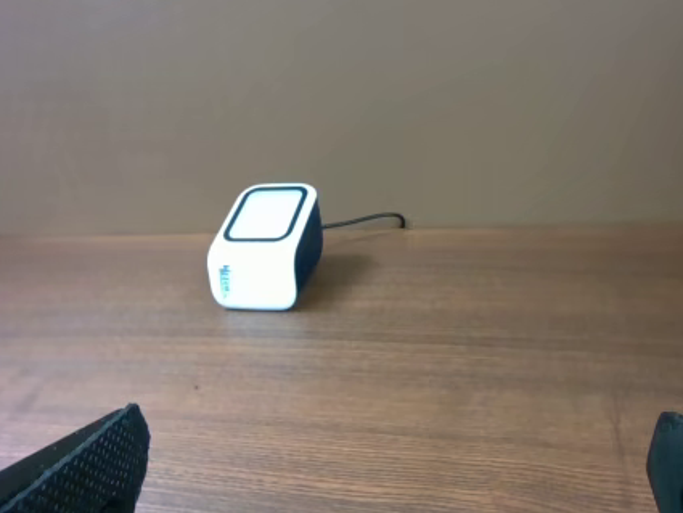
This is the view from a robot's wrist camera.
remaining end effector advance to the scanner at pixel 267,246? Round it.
37 cm
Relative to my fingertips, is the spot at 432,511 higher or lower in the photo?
lower
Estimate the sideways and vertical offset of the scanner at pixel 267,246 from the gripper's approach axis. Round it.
left by 12 cm; down by 13 cm
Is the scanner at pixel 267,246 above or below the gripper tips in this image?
above
